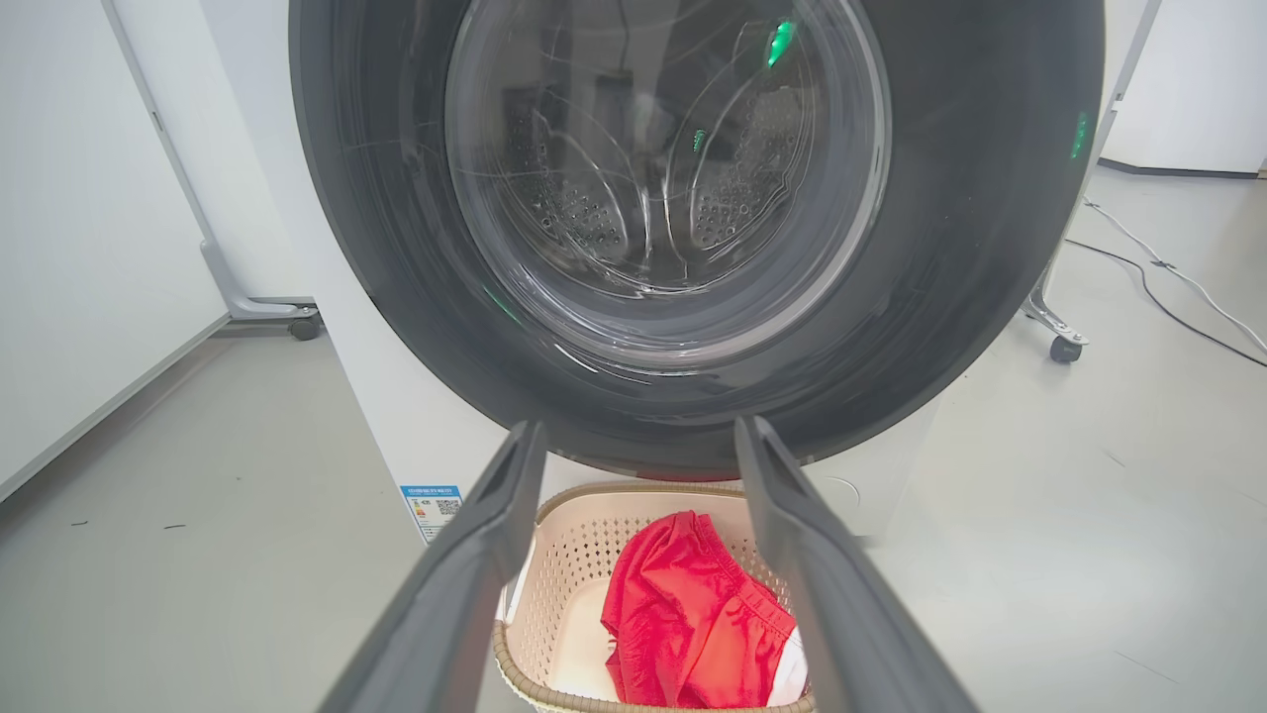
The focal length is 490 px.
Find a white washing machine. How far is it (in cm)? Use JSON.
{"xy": [666, 216], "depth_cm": 41.0}
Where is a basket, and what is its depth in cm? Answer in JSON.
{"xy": [551, 637], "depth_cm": 47.0}
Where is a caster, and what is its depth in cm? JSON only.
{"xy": [1066, 350], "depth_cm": 93.2}
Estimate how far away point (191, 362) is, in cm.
96.3
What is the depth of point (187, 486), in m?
0.69
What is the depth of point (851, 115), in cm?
32.7
